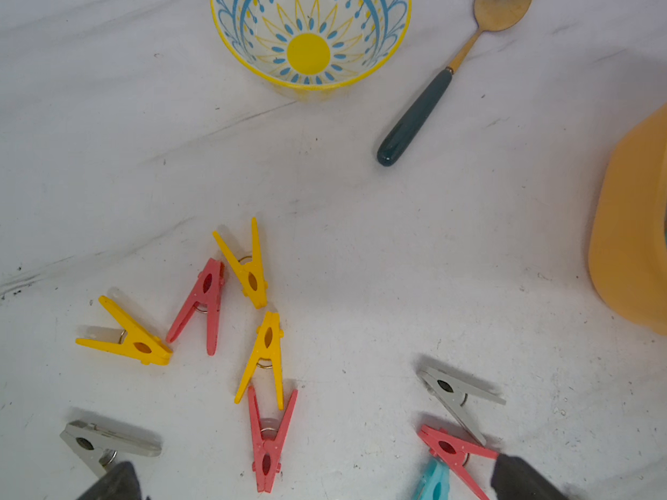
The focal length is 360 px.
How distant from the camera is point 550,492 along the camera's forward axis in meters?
0.071

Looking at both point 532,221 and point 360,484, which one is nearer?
point 360,484

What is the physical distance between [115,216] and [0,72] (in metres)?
0.129

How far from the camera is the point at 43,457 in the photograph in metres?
0.194

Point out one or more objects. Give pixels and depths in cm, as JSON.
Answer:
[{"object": "spoon", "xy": [434, 107], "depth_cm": 27.9}, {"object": "patterned bowl", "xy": [308, 18], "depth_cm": 26.8}, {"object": "red peg", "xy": [269, 442], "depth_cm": 20.4}]

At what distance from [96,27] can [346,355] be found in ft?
0.917

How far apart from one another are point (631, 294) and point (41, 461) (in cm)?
35.4

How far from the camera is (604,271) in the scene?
248 millimetres

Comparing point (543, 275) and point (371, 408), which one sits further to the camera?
point (543, 275)

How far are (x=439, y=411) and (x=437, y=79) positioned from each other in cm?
21.5

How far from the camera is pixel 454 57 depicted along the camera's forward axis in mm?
290

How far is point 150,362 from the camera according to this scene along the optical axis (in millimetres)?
207

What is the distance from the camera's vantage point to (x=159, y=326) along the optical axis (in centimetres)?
21.9

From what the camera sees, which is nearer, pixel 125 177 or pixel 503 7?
pixel 125 177

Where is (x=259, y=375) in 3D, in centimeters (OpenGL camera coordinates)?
(-4.7, -7.4, -22.1)

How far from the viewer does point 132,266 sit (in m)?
0.224

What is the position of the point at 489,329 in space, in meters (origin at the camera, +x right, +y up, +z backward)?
(0.103, -0.050, -0.250)

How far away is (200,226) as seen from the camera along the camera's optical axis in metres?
0.236
